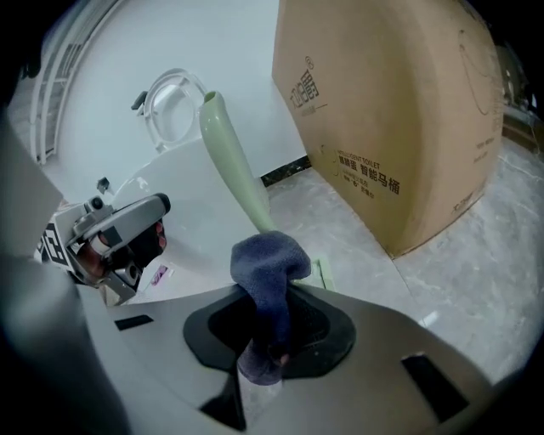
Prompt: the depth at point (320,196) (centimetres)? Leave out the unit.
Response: 57.9

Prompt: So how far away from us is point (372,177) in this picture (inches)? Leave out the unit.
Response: 9.3

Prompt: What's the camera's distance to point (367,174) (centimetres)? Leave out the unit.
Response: 25.0

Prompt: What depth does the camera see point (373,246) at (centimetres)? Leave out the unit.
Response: 30.0

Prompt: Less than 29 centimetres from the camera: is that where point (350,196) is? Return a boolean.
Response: False

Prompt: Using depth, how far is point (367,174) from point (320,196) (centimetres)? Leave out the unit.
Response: 32.9

